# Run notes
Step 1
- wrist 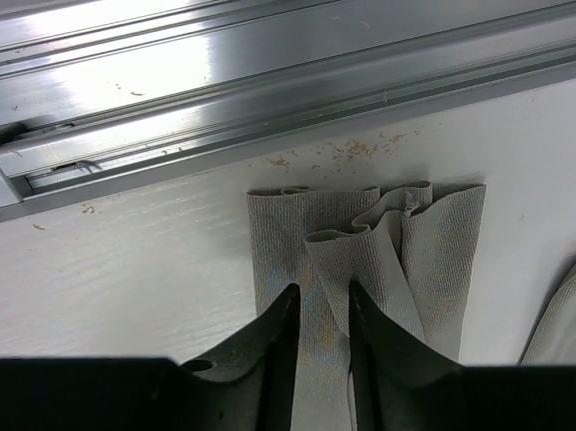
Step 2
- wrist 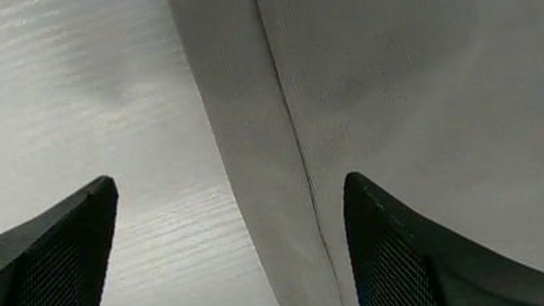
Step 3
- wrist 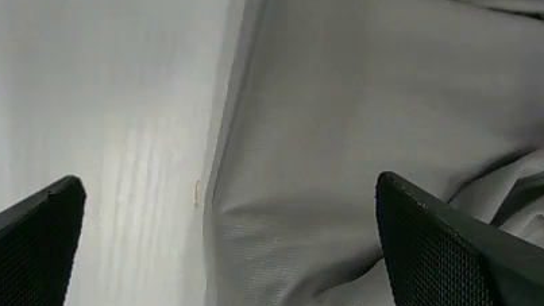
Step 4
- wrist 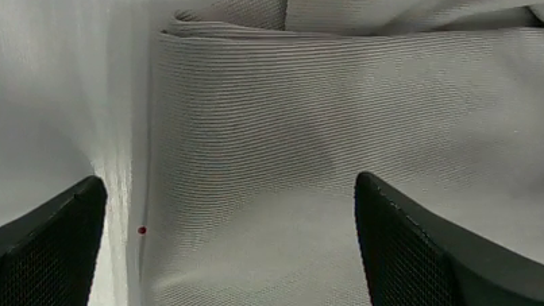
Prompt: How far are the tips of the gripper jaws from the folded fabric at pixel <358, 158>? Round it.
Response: 0.05 m

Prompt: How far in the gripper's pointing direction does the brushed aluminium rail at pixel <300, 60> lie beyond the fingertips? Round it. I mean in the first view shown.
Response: 0.08 m

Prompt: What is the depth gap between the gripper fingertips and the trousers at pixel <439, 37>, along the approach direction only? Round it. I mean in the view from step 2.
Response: 0.05 m

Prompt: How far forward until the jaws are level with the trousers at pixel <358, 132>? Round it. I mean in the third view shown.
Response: 0.08 m

